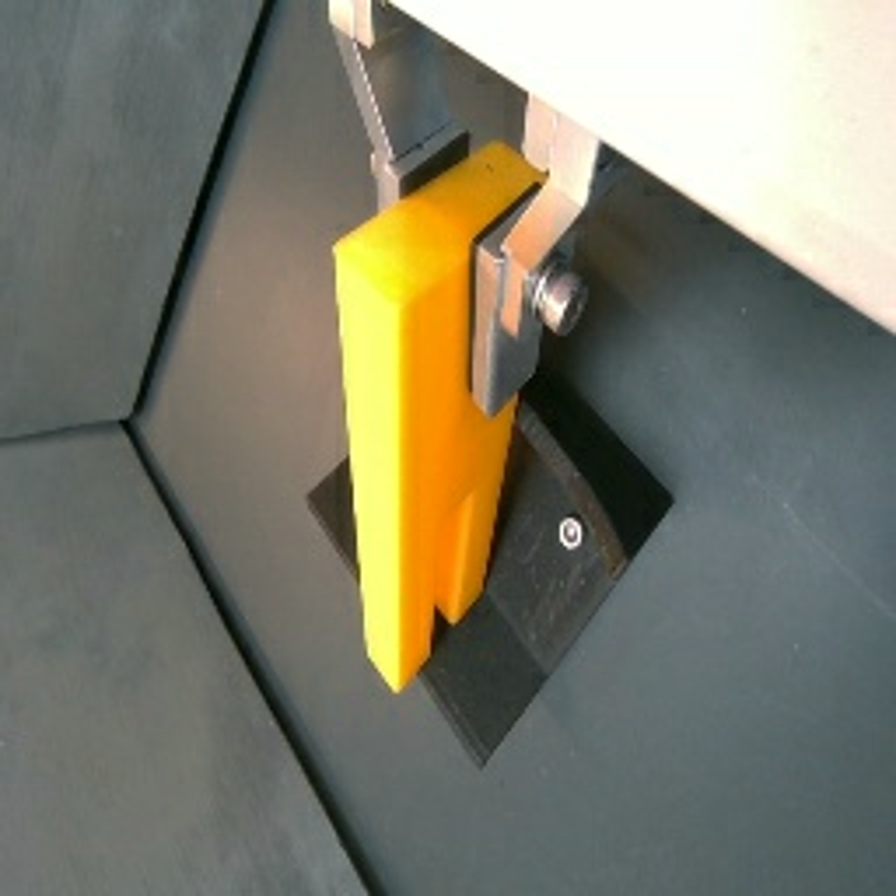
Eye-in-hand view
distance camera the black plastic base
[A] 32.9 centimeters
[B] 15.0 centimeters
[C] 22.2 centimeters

[C] 22.2 centimeters

